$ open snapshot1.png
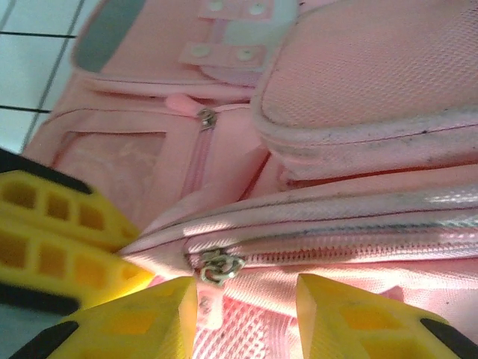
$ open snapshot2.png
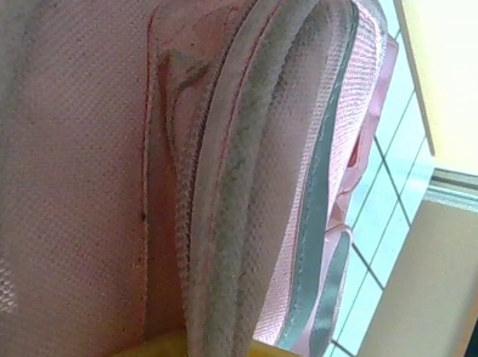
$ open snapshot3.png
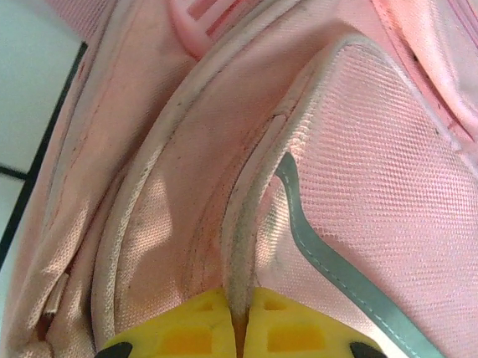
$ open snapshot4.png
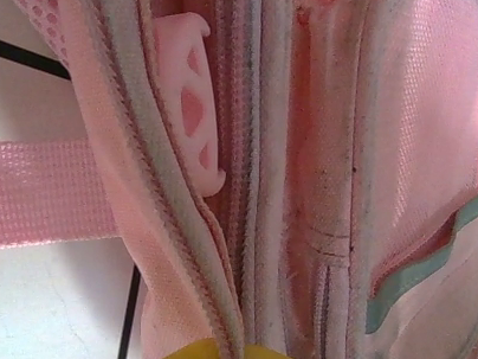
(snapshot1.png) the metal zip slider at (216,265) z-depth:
9.4 cm
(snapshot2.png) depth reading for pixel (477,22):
48.9 cm
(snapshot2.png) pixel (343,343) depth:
60.4 cm
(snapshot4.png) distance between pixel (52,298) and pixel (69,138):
4.6 cm
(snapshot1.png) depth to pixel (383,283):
9.6 cm
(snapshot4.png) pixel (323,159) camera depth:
14.6 cm
